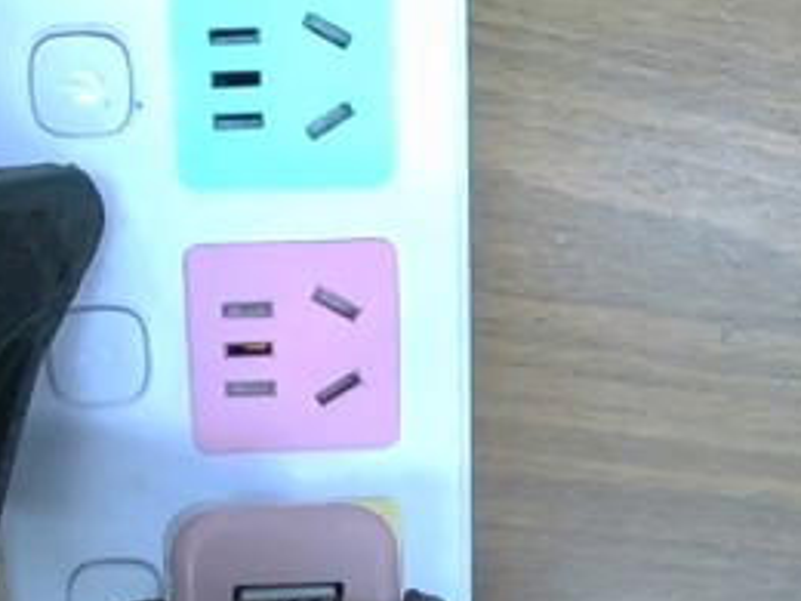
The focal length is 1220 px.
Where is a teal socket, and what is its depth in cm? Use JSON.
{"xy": [281, 47], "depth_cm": 18.6}
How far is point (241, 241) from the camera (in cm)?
19.2
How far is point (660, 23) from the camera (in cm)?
21.8
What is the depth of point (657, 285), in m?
0.227
